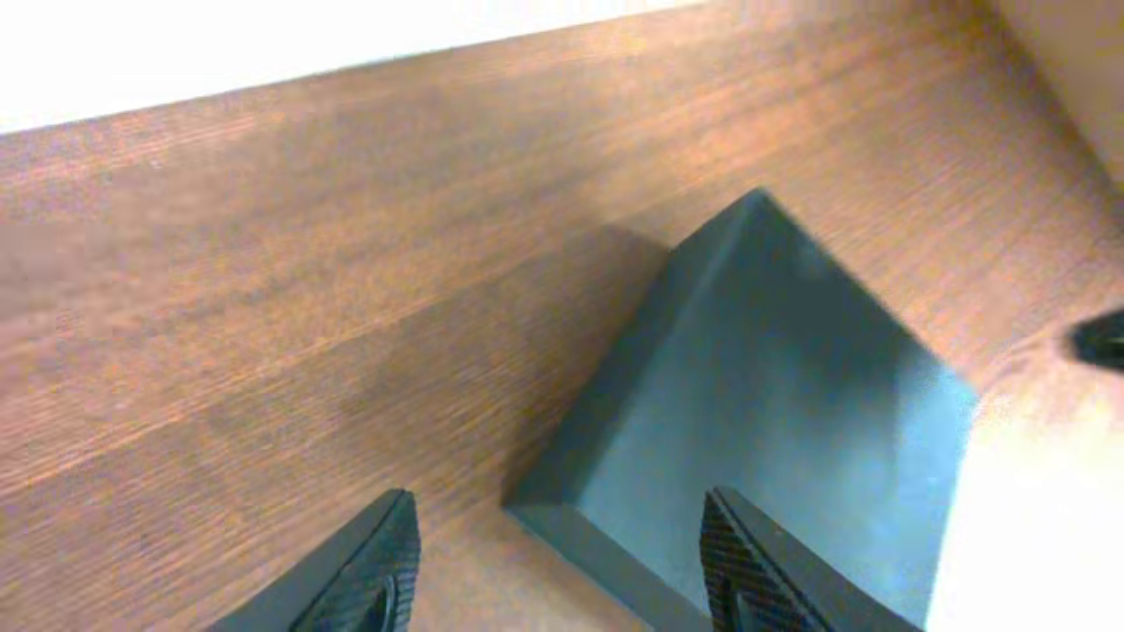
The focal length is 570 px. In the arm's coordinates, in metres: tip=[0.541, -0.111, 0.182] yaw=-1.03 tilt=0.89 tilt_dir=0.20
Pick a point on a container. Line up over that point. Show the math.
Container: at (771, 406)
Where the gripper would land: (399, 527)
Offset right in the image ≈ 0.149 m
Offset up in the image ≈ 0.054 m
Image right, in the arm's axes = (cos(yaw), sin(yaw)) = (cos(-1.03), sin(-1.03)) = (0.515, -0.857)
Image up, in the arm's axes = (-sin(yaw), cos(yaw)) = (0.857, 0.515)
Move = offset right * image right + offset up * image up = 0.149 * (0.515, -0.857) + 0.054 * (0.857, 0.515) = (0.123, -0.100) m
New position = tip + move = (0.541, -0.111) + (0.123, -0.100) = (0.664, -0.211) m
Distance to move = sqrt(0.123^2 + (-0.100)^2) = 0.159 m
Already lined up (within 0.02 m)? 0.159 >= 0.02, so no
